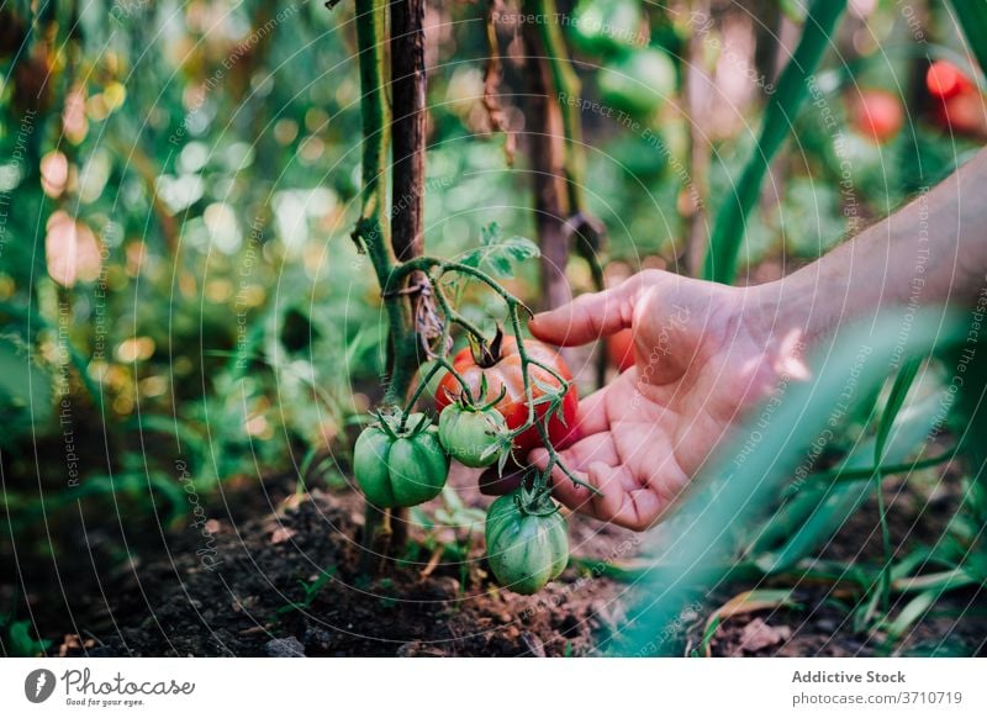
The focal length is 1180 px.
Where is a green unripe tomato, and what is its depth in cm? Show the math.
Location: (524, 545)
Opposite edges: (499, 499), (545, 584)
Size in pixels = √((545 − 499)² + (584 − 499)²) = 97 px
True size ≈ 5.0 cm
Depth = focal length × true size ÷ size in pixels = 1180 × 5.0 ÷ 97 = 60.8 cm
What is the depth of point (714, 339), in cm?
71.7
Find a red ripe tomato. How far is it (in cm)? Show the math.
Location: (515, 389)
Opposite edges: (453, 364), (575, 413)
Size in pixels = √((575 − 453)² + (413 − 364)²) = 131 px
True size ≈ 7.1 cm
Depth = focal length × true size ÷ size in pixels = 1180 × 7.1 ÷ 131 = 64.0 cm
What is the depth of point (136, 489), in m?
0.888
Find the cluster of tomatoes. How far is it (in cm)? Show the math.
Location: (481, 443)
Opposite edges: (457, 354), (521, 591)
Size in pixels = √((521 − 457)² + (591 − 354)²) = 245 px
True size ≈ 12.7 cm
Depth = focal length × true size ÷ size in pixels = 1180 × 12.7 ÷ 245 = 61.2 cm
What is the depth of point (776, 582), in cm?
80.4
